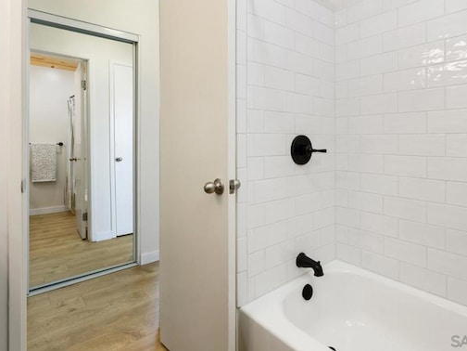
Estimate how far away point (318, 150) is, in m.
1.474
